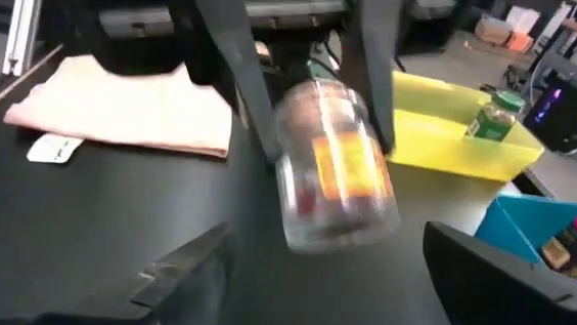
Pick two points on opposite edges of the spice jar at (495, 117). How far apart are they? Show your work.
Physical size ≈ 5.2 cm
Edges: (482, 106), (509, 129)
Size in the image = √((509 - 482)² + (129 - 106)²) = 35 px
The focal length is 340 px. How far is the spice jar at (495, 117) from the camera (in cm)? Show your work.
Depth = focal length · physical size / size in the image = 340 · 5.2 / 35 = 50.5 cm
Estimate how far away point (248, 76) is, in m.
0.124
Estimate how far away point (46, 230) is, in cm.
27.2
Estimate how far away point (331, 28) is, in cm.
17.3
